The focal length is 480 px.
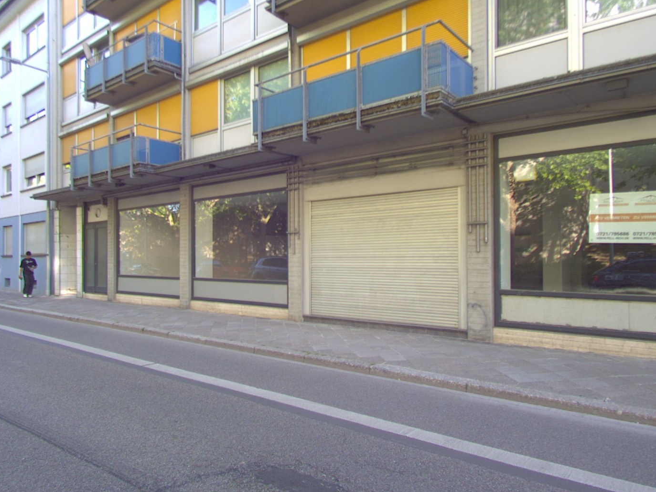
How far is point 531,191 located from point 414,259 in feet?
17.7

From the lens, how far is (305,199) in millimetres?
10495

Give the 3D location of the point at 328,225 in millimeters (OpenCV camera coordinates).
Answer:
(-14, -418, 10120)

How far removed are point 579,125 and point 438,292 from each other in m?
3.31

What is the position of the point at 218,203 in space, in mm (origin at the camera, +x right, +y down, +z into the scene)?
(-3105, -1180, 13247)

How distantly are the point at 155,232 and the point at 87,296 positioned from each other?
130 inches

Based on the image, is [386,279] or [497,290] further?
[386,279]

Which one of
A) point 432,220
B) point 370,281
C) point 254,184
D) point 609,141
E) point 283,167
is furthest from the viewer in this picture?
point 254,184

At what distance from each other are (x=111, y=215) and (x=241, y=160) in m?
6.90

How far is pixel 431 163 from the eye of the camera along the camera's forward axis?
8727mm

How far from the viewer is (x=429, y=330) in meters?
8.79

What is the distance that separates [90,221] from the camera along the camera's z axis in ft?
53.4

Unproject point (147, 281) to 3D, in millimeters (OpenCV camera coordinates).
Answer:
(-5550, 1044, 14138)

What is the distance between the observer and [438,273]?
28.8 ft

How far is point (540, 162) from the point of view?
8.33 metres

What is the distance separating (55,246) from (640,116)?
1832 cm

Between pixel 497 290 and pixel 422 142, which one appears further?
pixel 422 142

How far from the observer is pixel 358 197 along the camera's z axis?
9721 millimetres

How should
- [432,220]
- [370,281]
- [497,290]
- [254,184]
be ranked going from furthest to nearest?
1. [254,184]
2. [370,281]
3. [432,220]
4. [497,290]

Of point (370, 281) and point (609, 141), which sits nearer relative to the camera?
point (609, 141)

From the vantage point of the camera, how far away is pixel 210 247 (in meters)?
13.3

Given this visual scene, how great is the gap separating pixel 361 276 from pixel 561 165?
396cm

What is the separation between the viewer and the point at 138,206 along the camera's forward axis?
14437 mm
